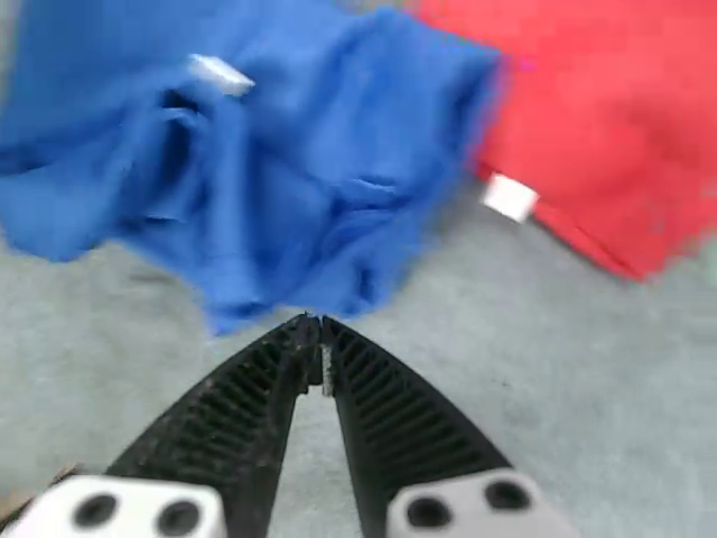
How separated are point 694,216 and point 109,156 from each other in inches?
9.63

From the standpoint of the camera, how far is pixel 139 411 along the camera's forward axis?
24.4 cm

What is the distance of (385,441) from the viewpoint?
0.092 m

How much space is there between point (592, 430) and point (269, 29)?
0.835 feet

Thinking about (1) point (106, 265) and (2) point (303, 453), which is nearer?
(1) point (106, 265)

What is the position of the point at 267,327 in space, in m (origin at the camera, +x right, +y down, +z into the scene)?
(-0.040, 0.031, 0.240)

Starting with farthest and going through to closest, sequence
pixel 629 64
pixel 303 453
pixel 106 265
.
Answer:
1. pixel 303 453
2. pixel 106 265
3. pixel 629 64

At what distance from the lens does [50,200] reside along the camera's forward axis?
0.210 m

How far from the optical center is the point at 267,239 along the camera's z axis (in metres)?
0.224

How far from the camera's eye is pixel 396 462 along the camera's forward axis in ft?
0.285

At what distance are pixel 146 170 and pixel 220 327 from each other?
0.246 ft

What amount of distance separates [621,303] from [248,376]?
0.217 meters

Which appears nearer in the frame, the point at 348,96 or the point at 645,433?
the point at 348,96

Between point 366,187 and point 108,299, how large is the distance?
0.126m

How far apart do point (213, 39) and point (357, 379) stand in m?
0.163

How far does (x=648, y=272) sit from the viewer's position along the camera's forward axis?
0.239 m

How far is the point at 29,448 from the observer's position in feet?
0.798

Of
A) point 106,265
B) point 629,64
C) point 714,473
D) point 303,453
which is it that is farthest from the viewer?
point 714,473

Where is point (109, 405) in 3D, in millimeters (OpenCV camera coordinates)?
(-115, 68, 242)

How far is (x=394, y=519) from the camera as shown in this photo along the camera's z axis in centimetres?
7.3

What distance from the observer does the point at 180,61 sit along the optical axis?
208 mm

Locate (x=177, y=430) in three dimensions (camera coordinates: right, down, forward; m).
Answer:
(-0.031, 0.030, 0.091)
